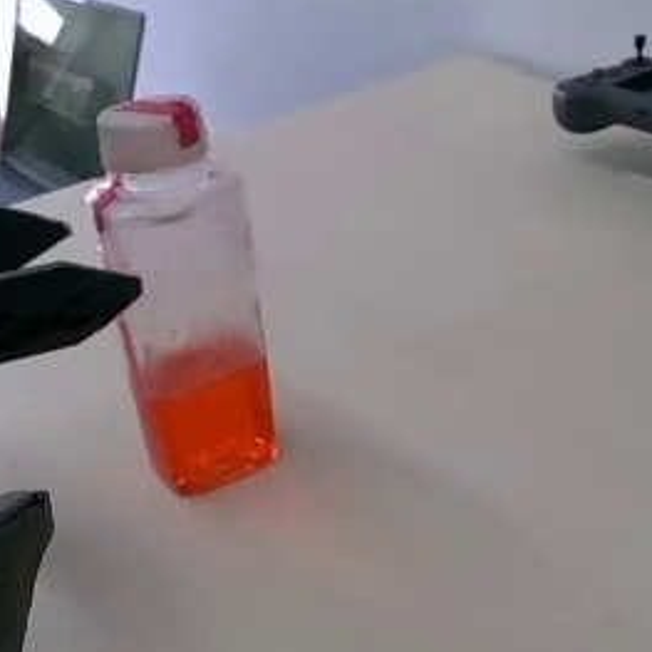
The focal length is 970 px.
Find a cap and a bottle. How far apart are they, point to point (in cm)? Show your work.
Cap: pixel (149, 132), depth ≈ 35.2 cm
Bottle: pixel (172, 211), depth ≈ 35.8 cm
Offset in the image plane ≈ 2.9 cm
Depth offset = 35.8 − 35.2 = 0.6 cm
Straight-line distance = √(offset in the image plane² + depth offset²) = √(2.9² + 0.6²) = 3.0 cm
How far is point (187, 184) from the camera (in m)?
0.362
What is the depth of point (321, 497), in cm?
41.2
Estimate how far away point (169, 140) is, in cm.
35.6
